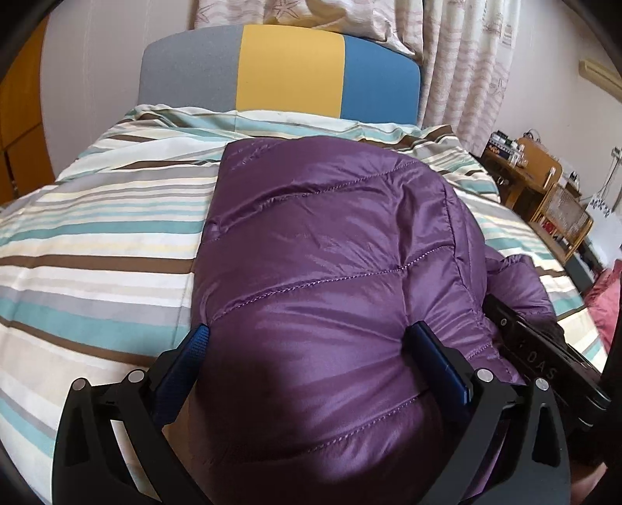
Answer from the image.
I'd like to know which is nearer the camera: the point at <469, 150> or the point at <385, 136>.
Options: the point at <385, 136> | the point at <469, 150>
the point at <385, 136>

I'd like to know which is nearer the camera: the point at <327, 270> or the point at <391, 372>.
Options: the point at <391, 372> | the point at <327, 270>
the point at <391, 372>

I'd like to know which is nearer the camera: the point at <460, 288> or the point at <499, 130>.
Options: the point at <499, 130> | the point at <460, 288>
the point at <460, 288>

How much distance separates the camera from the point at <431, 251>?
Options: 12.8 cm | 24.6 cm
12.8 cm

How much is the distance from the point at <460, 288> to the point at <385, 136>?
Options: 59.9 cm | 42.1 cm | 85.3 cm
85.3 cm

